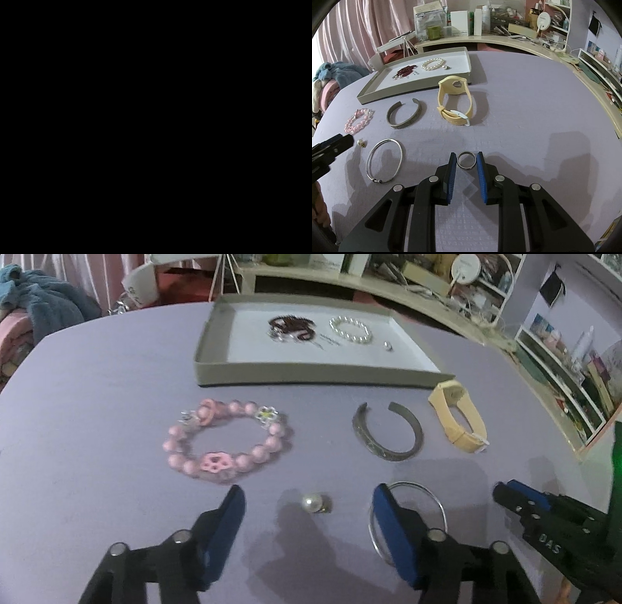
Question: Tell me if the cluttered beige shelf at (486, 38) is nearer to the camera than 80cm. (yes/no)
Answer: Yes

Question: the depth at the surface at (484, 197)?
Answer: 6.9cm

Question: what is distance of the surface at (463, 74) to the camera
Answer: 20.4cm

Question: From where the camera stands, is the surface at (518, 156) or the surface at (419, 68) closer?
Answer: The surface at (518, 156)

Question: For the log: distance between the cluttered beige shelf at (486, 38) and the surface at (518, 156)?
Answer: 72.8cm

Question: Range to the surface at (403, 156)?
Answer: 14.2cm

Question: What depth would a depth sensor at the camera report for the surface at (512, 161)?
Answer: 13.2cm

